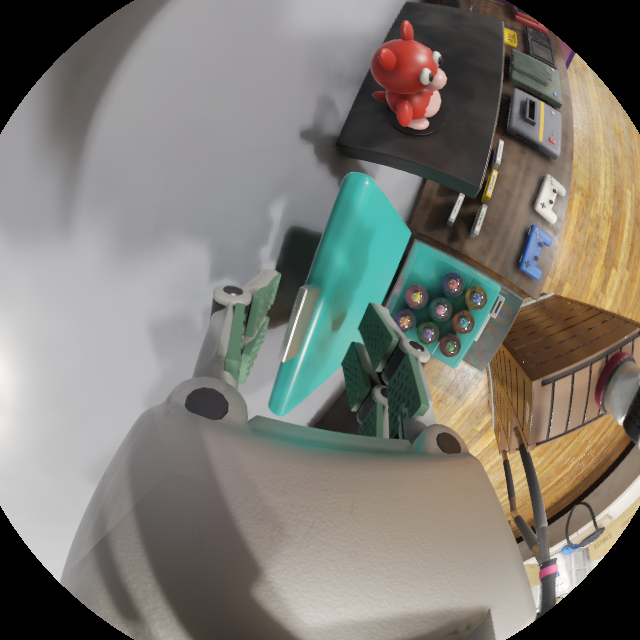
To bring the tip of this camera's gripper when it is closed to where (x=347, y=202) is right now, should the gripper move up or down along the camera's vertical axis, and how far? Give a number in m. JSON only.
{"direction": "up", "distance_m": 0.071}

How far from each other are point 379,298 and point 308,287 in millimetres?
168

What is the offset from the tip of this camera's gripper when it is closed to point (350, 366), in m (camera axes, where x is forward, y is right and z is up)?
(0.007, 0.023, -0.020)

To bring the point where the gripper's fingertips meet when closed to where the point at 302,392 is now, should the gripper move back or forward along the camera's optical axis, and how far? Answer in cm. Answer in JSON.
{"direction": "forward", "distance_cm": 5.0}

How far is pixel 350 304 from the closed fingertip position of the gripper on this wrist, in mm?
53

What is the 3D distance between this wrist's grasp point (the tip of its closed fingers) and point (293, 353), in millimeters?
19

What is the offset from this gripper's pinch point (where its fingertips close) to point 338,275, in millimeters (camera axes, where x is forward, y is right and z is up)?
(-4, 14, 34)

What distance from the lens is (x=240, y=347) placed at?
5.6 cm

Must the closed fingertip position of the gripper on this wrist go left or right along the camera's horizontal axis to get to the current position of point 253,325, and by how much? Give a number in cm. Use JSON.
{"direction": "left", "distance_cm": 2.5}

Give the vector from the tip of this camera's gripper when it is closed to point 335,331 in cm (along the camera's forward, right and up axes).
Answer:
(4.2, 1.6, 0.0)

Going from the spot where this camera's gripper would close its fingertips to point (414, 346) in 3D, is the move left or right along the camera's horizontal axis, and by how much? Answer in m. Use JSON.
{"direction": "right", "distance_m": 0.046}

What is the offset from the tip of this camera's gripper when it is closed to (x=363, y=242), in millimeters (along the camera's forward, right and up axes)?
(1, 31, 56)

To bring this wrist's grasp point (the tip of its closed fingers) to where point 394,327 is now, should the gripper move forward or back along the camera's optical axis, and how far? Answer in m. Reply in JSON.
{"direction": "back", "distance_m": 0.021}

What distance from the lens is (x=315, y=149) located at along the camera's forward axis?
0.144 meters

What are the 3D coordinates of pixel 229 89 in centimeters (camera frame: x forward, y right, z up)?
(6.3, -4.6, 11.8)

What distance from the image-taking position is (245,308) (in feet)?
0.270

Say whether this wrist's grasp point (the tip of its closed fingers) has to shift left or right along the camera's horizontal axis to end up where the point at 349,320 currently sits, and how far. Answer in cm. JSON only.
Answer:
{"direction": "right", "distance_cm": 2.9}

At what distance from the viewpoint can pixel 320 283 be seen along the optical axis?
0.126 metres

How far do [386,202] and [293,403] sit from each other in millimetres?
167
